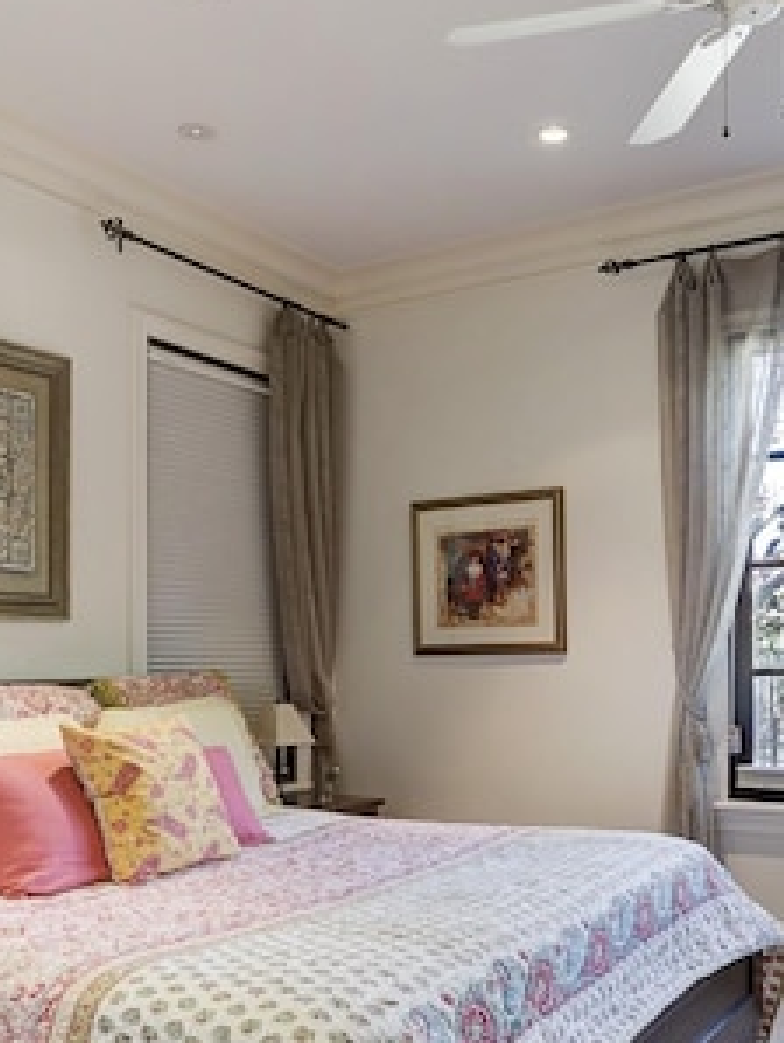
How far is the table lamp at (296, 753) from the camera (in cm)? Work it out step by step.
Edge pixels: (294, 703), (296, 792)
True size: about 35.7 cm
Size in the image = sqrt((296 - 294)^2 + (792 - 703)^2) = 89 px
Focal length: about 1090 px
Distance = focal length * true size / size in the image = 1090 * 35.7 / 89 = 437.2 cm
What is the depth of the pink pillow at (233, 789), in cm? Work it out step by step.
Edge pixels: (210, 745), (257, 845)
True size: about 32.3 cm
Size in the image = sqrt((257 - 210)^2 + (845 - 745)^2) = 110 px
Distance = focal length * true size / size in the image = 1090 * 32.3 / 110 = 320.1 cm
